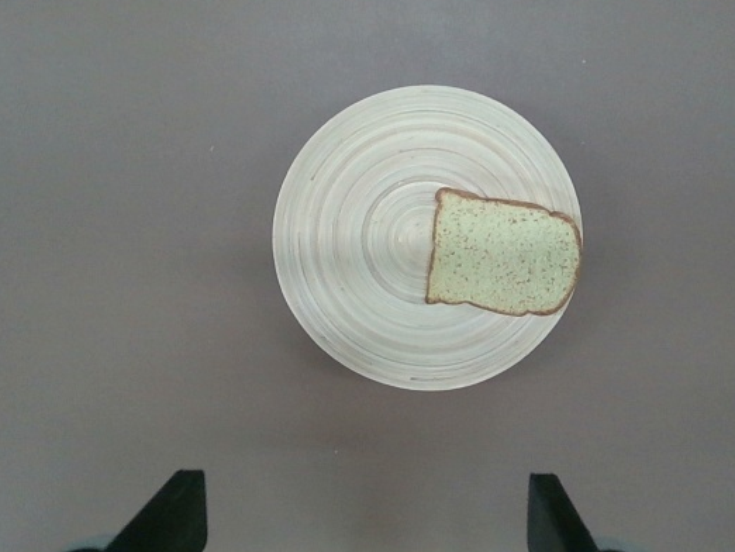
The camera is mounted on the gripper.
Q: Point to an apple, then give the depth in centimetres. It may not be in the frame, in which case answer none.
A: none
Q: Estimate depth: pixel (31, 97). (in centimetres) Just the number.
A: 55.7
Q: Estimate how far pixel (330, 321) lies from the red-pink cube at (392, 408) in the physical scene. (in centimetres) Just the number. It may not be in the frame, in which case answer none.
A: none
Q: For this image, determine the depth of pixel (445, 383). (in centimetres) Just the number.
A: 55.7
Q: Does the bread fall at a range of less than 40 cm from the camera? It may not be in the frame, in which case answer none.
A: No
